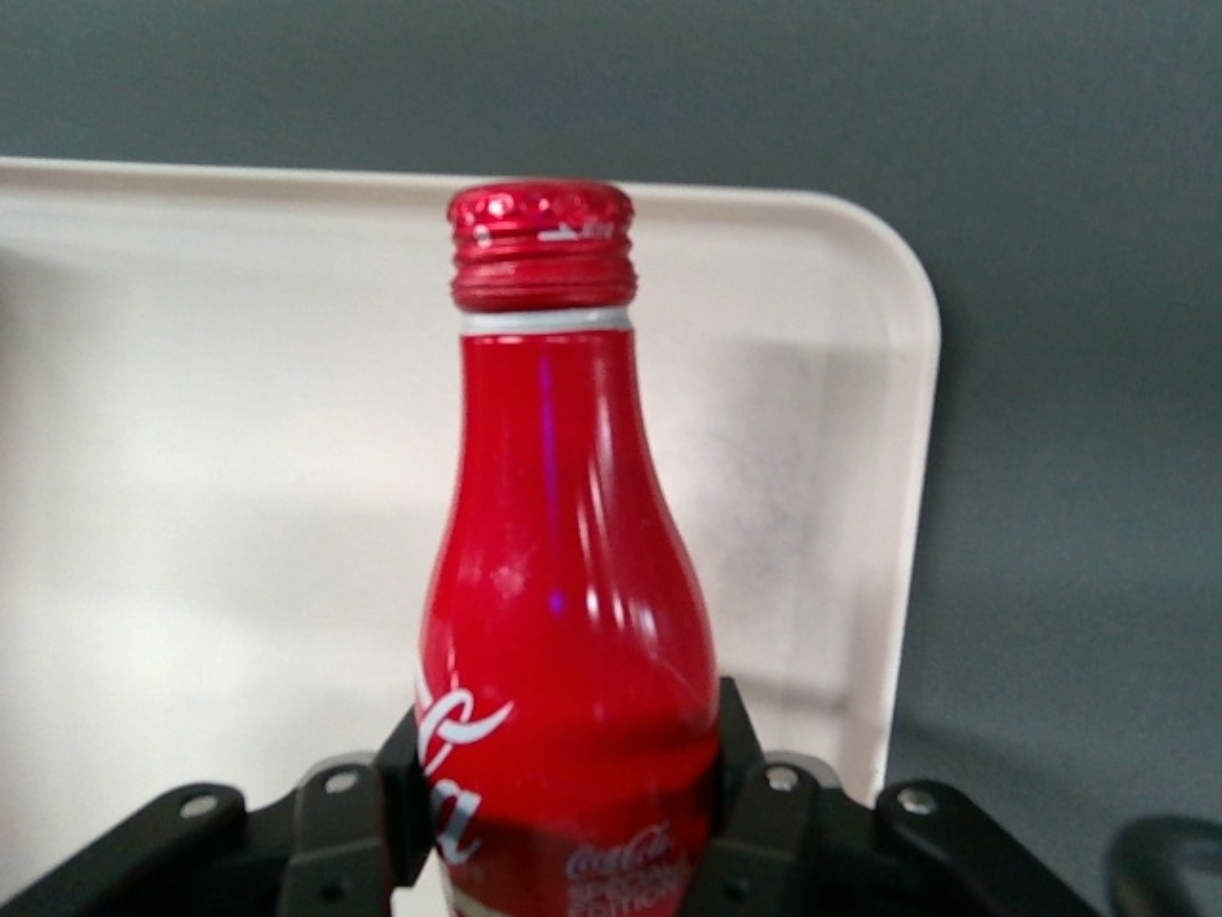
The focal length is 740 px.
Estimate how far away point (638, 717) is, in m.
0.115
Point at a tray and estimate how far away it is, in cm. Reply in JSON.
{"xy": [231, 352], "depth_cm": 22.8}
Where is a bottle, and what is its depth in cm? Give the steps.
Location: (566, 686)
Endpoints: (442, 549), (684, 549)
Span in pixels = 684 - 442 = 242 px
Actual span ≈ 4.0 cm
Depth = focal length · actual span / span in pixels = 740 · 4.0 / 242 = 12.2 cm
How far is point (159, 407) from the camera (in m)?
0.232
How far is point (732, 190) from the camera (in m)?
0.199
